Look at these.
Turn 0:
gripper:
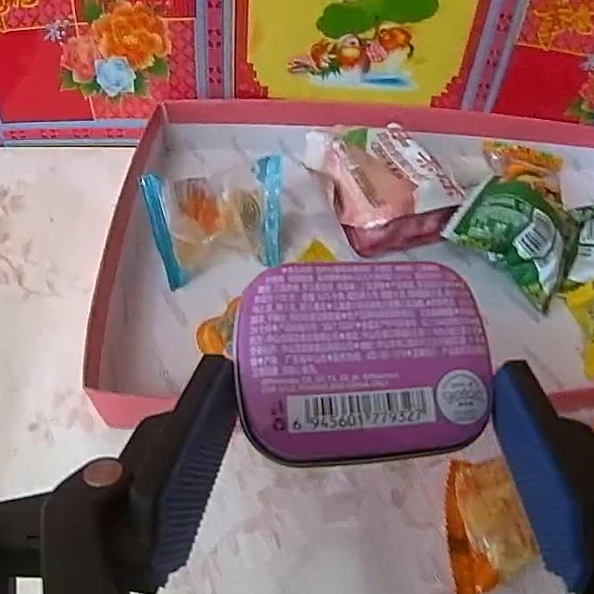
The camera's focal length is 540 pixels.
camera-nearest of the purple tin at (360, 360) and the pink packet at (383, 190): The purple tin.
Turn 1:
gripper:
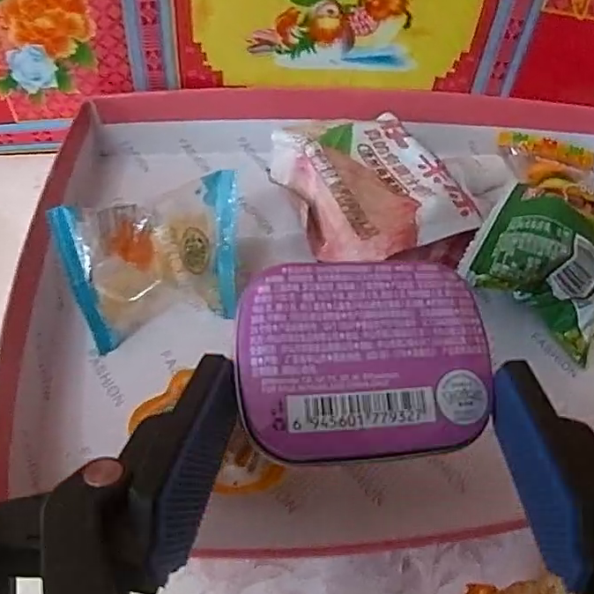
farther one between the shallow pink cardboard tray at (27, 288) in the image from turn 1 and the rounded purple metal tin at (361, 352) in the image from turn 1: The shallow pink cardboard tray.
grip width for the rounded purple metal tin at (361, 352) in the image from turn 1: 6cm.
